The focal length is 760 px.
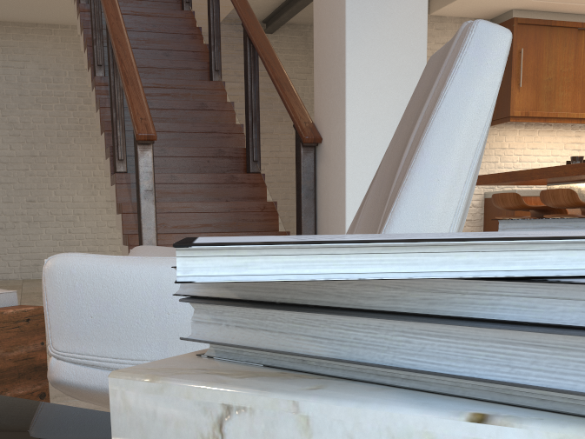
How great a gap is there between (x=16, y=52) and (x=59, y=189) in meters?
1.55

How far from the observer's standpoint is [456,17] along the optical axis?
9.07 meters

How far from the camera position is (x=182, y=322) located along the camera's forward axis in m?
1.37

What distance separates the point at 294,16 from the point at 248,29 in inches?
187

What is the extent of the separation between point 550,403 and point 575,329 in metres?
0.04

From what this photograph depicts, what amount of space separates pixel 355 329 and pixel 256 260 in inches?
3.2

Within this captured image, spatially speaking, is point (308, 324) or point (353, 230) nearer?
point (308, 324)

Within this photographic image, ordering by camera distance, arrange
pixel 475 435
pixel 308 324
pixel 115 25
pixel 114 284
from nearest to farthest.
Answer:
1. pixel 475 435
2. pixel 308 324
3. pixel 114 284
4. pixel 115 25

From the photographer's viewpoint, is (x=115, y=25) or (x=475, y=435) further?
(x=115, y=25)

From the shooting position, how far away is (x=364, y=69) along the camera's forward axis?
3997 mm

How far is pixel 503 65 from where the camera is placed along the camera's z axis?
167cm

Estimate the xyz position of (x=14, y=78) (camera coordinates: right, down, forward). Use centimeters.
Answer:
(-315, -156, 898)

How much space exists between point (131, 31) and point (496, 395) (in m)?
6.72

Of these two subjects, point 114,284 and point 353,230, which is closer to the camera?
point 114,284

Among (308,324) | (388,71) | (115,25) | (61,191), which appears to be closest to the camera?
(308,324)

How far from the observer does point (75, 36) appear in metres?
9.22

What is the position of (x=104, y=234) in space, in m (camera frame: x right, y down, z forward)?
(-2.27, 0.18, 9.26)

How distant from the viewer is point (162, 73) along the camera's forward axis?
628 centimetres

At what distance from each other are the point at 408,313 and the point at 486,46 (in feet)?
4.65

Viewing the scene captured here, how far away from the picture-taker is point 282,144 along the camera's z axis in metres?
4.72

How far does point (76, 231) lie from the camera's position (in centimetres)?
916

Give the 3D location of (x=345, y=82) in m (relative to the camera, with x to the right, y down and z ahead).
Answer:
(0.26, -0.66, 3.97)

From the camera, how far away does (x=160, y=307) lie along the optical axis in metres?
1.36
